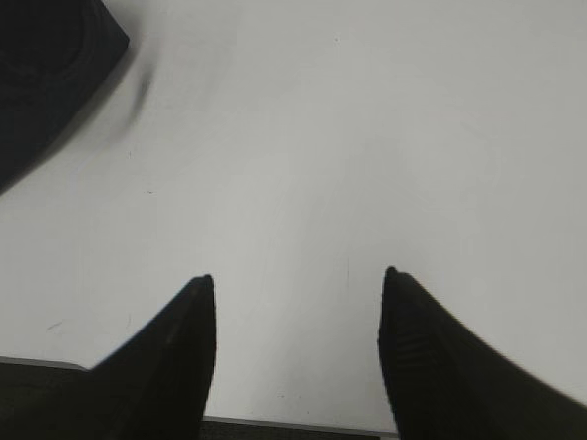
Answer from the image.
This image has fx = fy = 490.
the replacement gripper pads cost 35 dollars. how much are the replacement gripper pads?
they cost 35 dollars.

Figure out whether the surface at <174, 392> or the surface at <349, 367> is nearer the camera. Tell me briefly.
The surface at <174, 392> is in front.

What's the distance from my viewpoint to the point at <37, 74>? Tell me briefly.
I'd say 36.5 centimeters.

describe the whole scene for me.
the camera looks down on a plain, pale tabletop with a few small dark marks on it. a dark item pokes in at the top left corner, and two blurry black gripper fingers reach in from the bottom. past the near edge of the table it's dark.

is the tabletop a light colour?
yes, the tabletop is white or pale grey.

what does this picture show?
a mostly bare pale surface seen from above, with two dark gripper fingers at the bottom and part of a dark object in the top left corner.

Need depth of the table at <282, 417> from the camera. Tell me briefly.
About 31.6 centimeters from the camera.

